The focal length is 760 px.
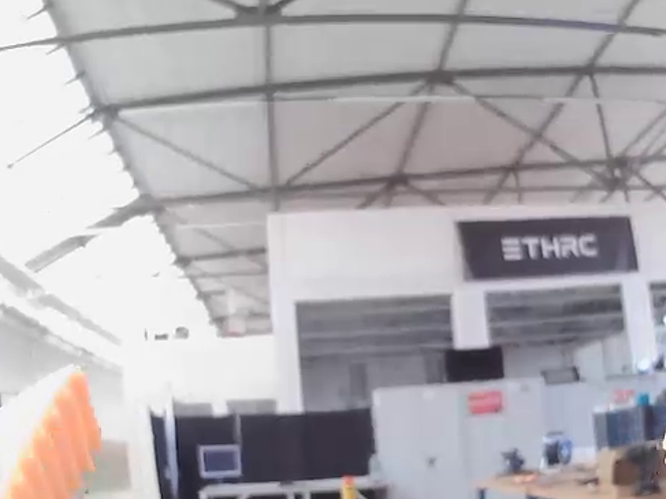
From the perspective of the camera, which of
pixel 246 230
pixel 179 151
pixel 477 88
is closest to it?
pixel 477 88

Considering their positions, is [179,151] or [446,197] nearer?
[179,151]

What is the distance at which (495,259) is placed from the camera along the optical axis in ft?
22.25

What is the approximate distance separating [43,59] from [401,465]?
15.415 feet

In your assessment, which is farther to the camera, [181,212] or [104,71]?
[181,212]

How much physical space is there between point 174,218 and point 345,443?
105.93 inches

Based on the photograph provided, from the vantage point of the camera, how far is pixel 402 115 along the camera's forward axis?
565.1cm

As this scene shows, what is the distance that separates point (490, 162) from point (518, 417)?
7.811 ft

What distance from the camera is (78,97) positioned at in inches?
186.60

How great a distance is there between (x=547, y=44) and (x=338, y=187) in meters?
2.79

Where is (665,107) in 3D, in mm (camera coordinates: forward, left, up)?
(5507, -2661, 1170)

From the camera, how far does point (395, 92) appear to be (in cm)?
514.1

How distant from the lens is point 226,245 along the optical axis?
8.12m

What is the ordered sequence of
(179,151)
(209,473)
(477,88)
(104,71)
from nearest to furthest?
1. (104,71)
2. (477,88)
3. (179,151)
4. (209,473)

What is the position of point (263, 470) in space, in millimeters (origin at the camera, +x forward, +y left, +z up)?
(6719, 667, -2042)

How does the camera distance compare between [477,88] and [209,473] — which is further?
[209,473]

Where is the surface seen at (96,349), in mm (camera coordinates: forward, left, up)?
(7772, 2592, -1067)

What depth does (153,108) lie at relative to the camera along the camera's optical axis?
198.36 inches

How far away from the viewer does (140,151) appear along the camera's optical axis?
18.892 ft

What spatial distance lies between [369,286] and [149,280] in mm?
2851

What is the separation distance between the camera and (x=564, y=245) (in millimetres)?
6757

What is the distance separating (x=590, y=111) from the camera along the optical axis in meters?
5.64

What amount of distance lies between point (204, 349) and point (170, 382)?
0.50m
